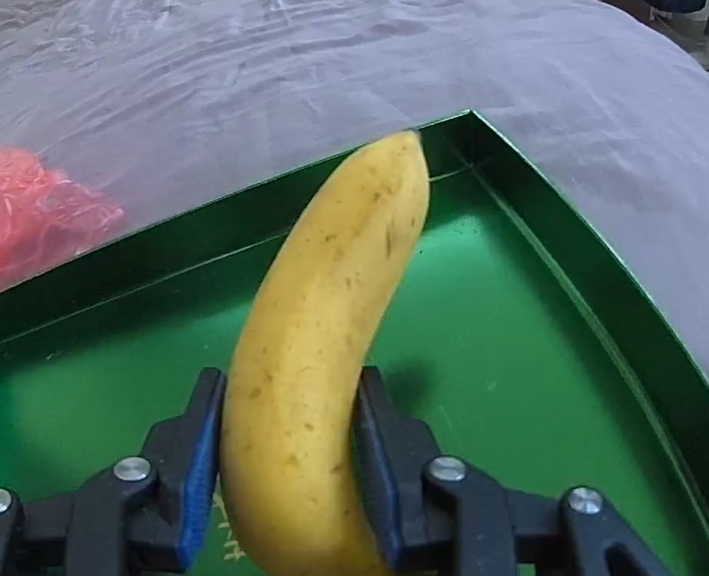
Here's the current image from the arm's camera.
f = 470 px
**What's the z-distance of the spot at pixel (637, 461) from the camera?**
130 mm

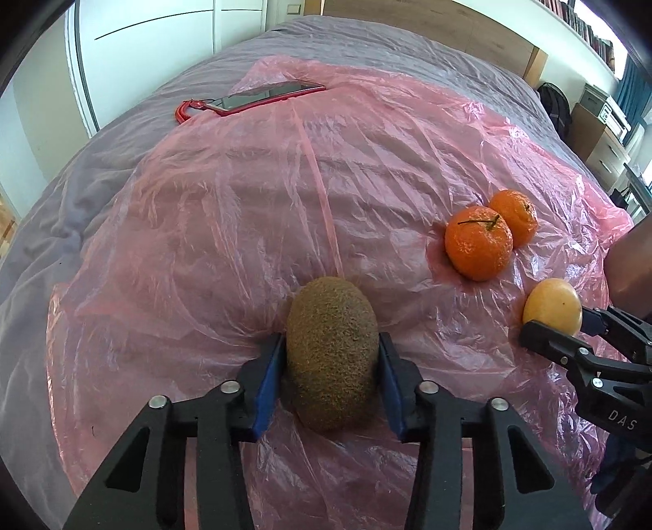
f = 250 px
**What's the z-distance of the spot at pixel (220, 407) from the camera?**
65 mm

